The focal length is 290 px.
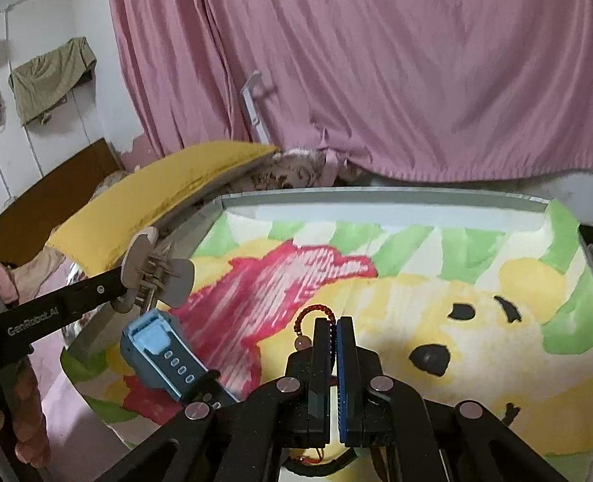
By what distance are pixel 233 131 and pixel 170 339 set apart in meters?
1.361

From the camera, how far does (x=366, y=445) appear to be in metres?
0.063

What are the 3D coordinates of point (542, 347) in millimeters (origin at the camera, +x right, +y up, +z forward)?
(137, -60, 112)

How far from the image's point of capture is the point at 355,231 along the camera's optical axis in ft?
0.845

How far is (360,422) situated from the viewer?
0.064 metres

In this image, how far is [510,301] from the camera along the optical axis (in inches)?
5.78

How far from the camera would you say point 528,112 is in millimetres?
734

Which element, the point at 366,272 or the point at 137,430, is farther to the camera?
the point at 366,272

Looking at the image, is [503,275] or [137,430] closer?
[137,430]

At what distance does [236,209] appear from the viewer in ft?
1.083

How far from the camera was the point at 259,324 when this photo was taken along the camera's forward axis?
19.6cm

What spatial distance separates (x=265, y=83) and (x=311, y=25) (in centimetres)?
36.6

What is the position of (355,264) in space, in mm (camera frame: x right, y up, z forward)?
(45, -18, 222)

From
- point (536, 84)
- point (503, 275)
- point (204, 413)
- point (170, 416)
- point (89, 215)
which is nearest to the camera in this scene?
point (204, 413)

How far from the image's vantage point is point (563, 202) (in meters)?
0.849

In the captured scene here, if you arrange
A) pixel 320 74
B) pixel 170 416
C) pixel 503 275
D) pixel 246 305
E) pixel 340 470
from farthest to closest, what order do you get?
pixel 320 74 → pixel 246 305 → pixel 503 275 → pixel 170 416 → pixel 340 470

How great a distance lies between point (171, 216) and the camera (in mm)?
564

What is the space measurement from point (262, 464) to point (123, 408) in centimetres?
14.9

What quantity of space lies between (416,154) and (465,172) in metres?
0.220

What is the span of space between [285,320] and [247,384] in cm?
5.2

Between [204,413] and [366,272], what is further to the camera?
[366,272]

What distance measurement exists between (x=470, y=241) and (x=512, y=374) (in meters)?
0.120

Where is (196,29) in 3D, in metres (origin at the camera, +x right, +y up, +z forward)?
(-0.530, 1.049, 1.109)
